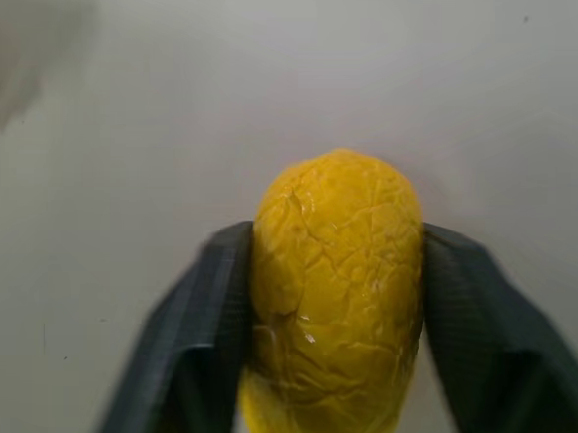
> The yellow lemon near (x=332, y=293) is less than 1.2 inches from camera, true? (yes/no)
no
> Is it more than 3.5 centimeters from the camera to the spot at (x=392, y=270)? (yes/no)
yes
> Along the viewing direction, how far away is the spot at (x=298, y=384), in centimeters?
It's 7.1 centimeters away.
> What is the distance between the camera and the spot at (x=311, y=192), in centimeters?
Somewhere near 8.3 centimeters.
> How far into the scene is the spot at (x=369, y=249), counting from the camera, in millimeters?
76 millimeters or so.
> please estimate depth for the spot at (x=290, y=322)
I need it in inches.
The spot at (x=290, y=322) sits about 2.9 inches away.
